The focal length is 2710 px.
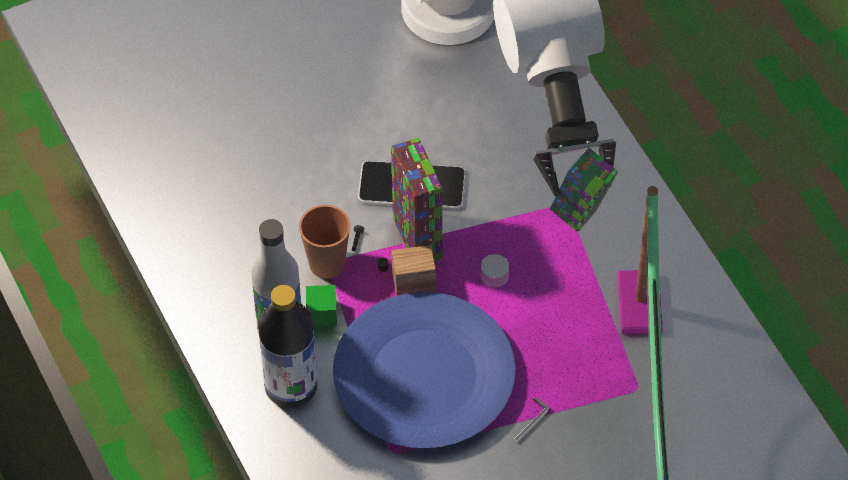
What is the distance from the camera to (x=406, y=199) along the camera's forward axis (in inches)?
138.19

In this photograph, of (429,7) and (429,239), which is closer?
(429,239)

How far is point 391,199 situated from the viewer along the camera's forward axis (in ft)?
11.958

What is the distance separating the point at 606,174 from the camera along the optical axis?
320.9cm

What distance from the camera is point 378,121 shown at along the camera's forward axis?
372.8cm

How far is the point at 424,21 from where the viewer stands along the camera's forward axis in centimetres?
378.1

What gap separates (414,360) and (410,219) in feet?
0.602

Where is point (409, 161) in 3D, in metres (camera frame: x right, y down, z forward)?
(-0.019, -0.101, 3.485)

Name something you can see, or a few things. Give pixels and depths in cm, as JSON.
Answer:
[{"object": "cup", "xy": [325, 239], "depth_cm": 358.9}, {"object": "hex key", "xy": [535, 419], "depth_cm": 345.5}]

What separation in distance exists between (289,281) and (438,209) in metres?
0.227

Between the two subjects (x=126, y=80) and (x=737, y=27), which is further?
(x=737, y=27)

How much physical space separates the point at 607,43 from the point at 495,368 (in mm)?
1372

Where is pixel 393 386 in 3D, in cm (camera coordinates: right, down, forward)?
(-3.9, 18.8, 348.5)

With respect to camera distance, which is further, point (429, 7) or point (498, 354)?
point (429, 7)

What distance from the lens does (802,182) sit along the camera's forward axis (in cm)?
457.5

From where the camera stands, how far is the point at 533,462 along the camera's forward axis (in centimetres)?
342.7

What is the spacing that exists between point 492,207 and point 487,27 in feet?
0.991

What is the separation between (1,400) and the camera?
12.350 ft
